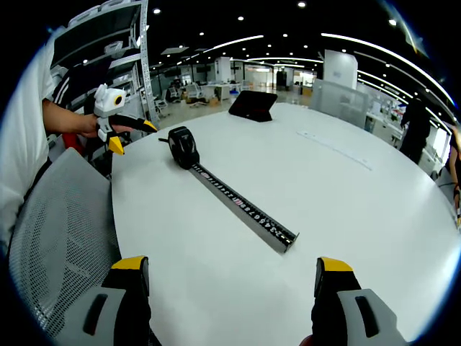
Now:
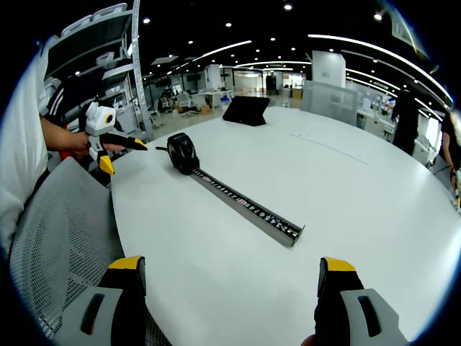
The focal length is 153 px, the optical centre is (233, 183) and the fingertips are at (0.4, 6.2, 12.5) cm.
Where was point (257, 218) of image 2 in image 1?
[252, 220]
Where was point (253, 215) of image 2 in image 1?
[248, 217]
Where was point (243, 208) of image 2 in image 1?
[239, 209]
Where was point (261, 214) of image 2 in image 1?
[255, 216]
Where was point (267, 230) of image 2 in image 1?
[261, 234]
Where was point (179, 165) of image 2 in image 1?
[179, 159]
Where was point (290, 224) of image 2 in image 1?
[284, 230]
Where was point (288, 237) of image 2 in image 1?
[281, 243]
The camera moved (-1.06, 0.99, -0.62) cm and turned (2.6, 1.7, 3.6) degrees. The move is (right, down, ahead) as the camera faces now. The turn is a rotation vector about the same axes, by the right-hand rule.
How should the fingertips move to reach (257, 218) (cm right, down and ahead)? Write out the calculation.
Match in image 1: (252, 220)
Lens distortion: small
Corrected for the turn = (252, 220) rotated by (-2.6, -1.7, -3.6) degrees = (250, 226)
Disparity in y = 226 - 218 = 8 px, too small to triangulate
Depth ≈ 20.8 cm
Right of the camera ≈ 3.4 cm
Down from the camera ≈ 4.9 cm
Offset = (right, down, depth) - fingertips = (3.4, 4.9, 20.8) - (0.4, 6.2, 12.5) = (3.0, -1.3, 8.3) cm
If I closed now, would that point be between the fingertips? no
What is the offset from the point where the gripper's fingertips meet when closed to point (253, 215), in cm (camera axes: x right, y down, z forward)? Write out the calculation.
Match in image 1: (248, 217)
Lens distortion: small
Corrected for the turn = (248, 217) rotated by (-2.6, -1.7, -3.6) degrees = (246, 223)
Disparity in y = 223 - 215 = 8 px, too small to triangulate
Depth ≈ 21.2 cm
Right of the camera ≈ 2.9 cm
Down from the camera ≈ 4.6 cm
Offset = (right, down, depth) - fingertips = (2.9, 4.6, 21.2) - (0.4, 6.2, 12.5) = (2.5, -1.6, 8.7) cm
If I closed now, would that point be between the fingertips? no
